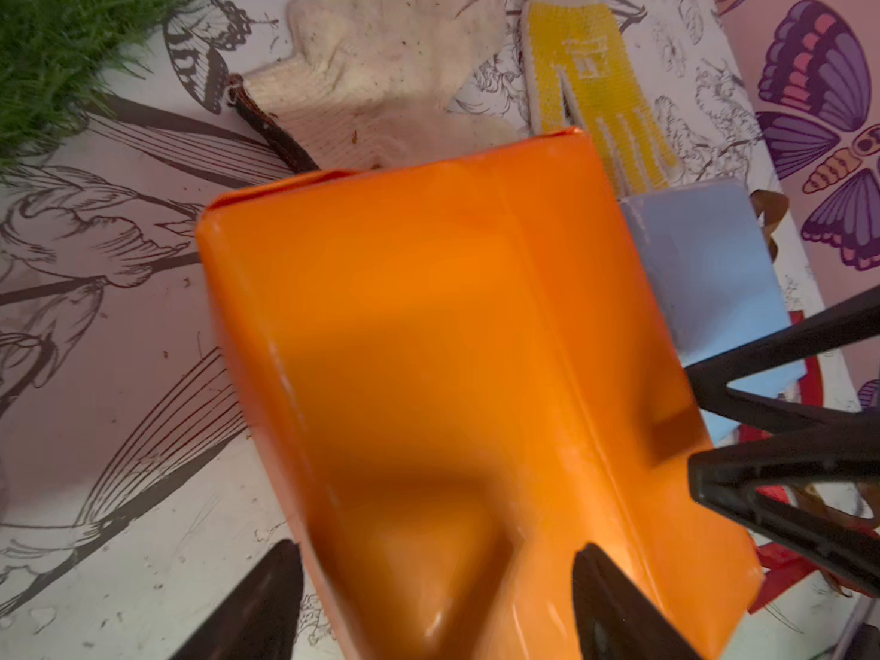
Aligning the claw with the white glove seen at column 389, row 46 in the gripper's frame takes 3.1 cm left and 12.5 cm up.
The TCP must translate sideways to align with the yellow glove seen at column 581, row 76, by 11.4 cm right.
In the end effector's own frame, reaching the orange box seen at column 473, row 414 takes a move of 0.8 cm right, 2.5 cm up and 2.1 cm forward.
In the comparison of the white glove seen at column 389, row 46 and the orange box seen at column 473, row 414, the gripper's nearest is the orange box.
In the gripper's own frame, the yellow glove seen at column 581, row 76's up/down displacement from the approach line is 11.8 cm up.
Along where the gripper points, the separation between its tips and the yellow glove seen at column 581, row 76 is 31.9 cm.
